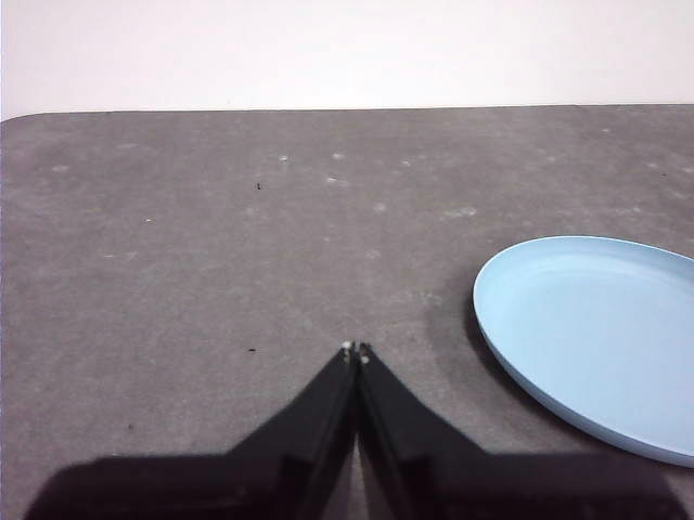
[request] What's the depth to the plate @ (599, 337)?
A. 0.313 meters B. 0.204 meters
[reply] A
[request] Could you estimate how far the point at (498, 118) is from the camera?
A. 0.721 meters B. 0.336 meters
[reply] A
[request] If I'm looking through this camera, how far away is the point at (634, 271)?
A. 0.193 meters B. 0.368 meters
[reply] B
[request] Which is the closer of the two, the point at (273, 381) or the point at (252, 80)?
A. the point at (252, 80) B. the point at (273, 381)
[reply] B
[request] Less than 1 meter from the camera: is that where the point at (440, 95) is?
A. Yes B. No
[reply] A
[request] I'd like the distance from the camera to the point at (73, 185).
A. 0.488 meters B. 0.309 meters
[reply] A
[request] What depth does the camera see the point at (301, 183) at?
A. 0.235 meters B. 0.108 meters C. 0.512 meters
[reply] C
